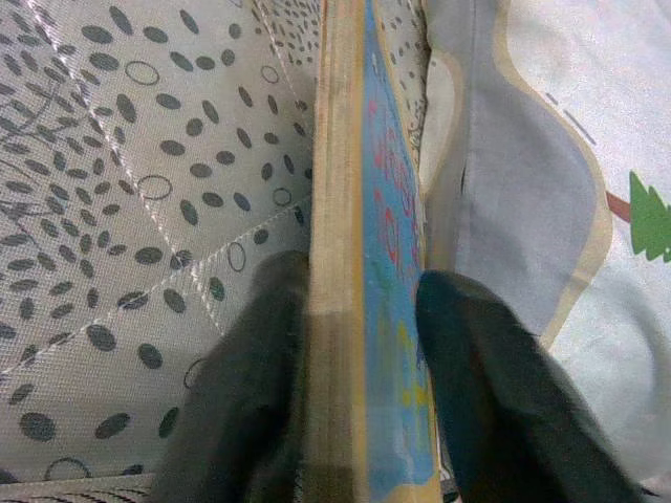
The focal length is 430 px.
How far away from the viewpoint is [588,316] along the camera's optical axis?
0.202 m

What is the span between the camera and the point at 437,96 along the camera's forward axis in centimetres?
29.2

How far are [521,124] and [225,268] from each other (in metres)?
0.196

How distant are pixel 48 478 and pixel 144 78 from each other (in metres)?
0.103

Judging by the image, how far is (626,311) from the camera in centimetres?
19.8

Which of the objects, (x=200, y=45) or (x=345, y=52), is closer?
(x=345, y=52)

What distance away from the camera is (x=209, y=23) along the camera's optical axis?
14.4cm

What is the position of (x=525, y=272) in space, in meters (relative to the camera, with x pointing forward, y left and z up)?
(0.219, -0.096, -0.011)

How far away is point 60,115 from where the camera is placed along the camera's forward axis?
104mm

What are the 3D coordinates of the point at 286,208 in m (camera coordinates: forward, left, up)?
(0.156, 0.019, 0.016)

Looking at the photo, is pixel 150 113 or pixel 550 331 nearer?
pixel 150 113

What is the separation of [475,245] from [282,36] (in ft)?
0.487

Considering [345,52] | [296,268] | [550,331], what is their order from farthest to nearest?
[550,331]
[345,52]
[296,268]

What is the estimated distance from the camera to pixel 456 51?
0.312 meters

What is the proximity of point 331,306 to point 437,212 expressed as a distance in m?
0.200

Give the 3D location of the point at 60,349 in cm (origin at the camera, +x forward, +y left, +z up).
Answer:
(9.3, 6.1, -2.2)

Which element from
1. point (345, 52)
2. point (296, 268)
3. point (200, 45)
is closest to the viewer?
point (296, 268)

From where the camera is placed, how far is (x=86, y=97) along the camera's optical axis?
0.110 meters

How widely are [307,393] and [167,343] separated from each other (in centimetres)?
5.4

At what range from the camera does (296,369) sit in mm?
69

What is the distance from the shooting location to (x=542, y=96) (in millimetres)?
237

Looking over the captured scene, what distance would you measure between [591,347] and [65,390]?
0.688ft

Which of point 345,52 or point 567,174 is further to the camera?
point 567,174
